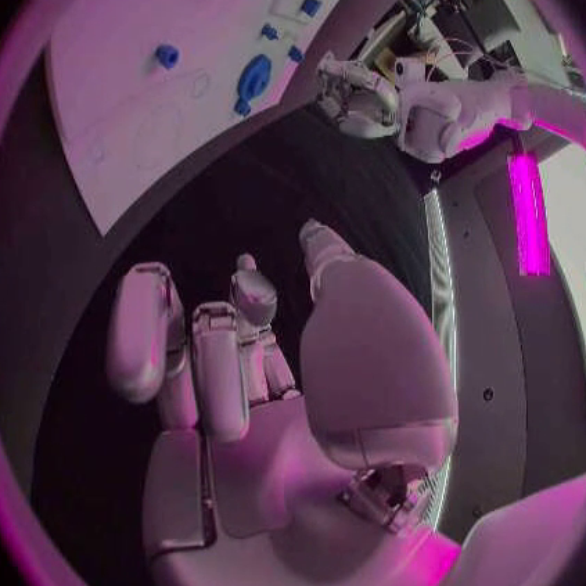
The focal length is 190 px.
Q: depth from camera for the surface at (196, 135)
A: approximately 0.200 m
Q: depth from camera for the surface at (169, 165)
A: approximately 0.193 m
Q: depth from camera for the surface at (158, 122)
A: approximately 0.128 m
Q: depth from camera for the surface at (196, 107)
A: approximately 0.160 m
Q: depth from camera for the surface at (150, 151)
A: approximately 0.145 m
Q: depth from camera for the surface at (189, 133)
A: approximately 0.185 m
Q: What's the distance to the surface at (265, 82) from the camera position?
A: approximately 0.204 m
